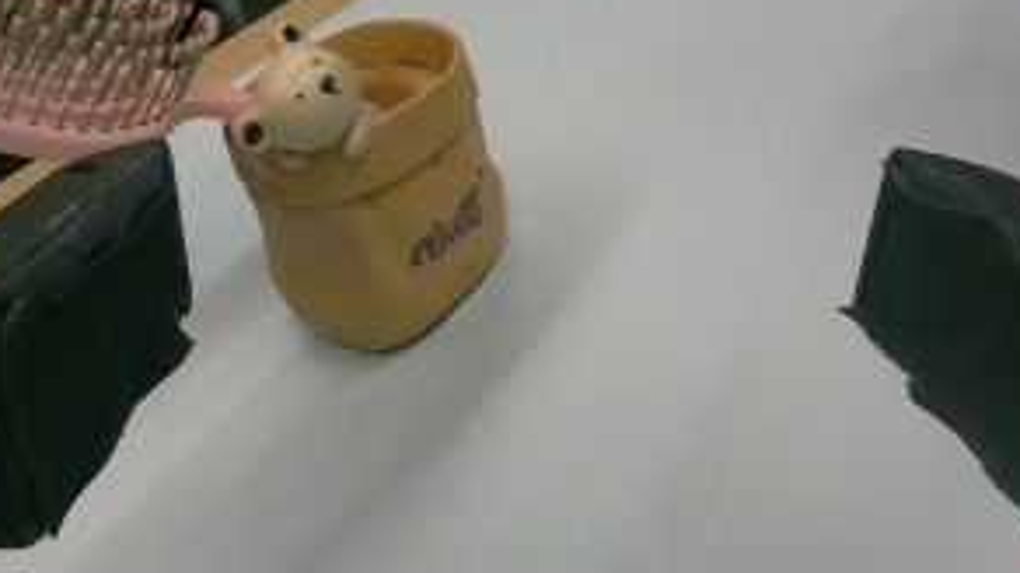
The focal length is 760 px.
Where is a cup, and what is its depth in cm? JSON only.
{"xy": [379, 211], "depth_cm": 21.4}
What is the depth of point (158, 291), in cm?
8.8
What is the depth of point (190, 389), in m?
0.252
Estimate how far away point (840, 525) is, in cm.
17.4
